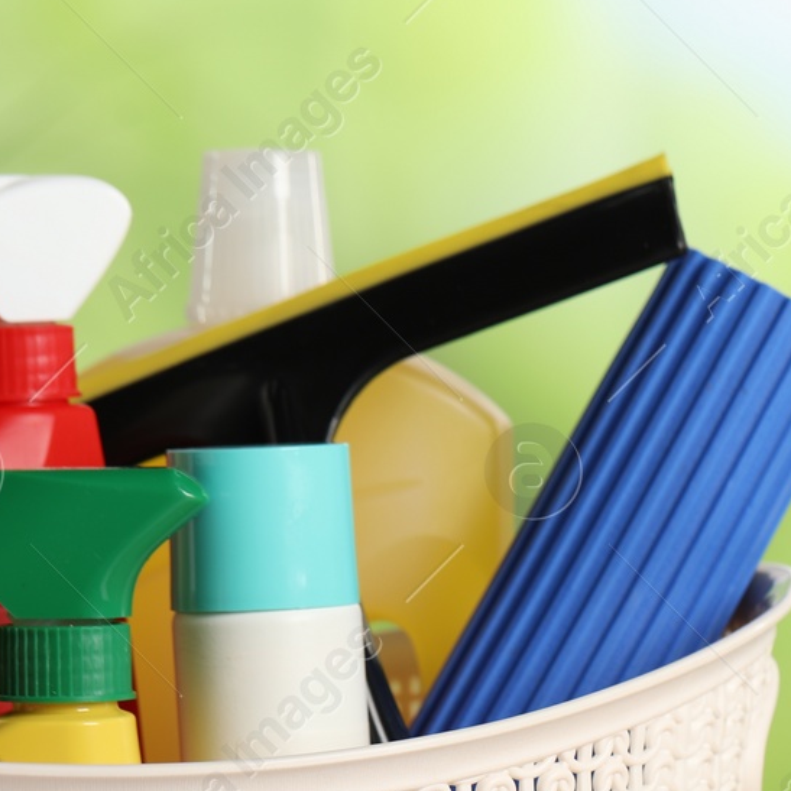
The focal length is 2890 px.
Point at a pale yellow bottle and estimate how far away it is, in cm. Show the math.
Pixel: (382, 433)
Edges: (271, 151), (418, 706)
Size in the image = √((418 − 271)² + (706 − 151)²) = 574 px
True size ≈ 20.0 cm
Depth = focal length × true size / size in the image = 2890 × 20.0 / 574 = 100.7 cm
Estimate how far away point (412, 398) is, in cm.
100.6
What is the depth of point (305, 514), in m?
0.839
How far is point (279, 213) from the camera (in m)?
1.043
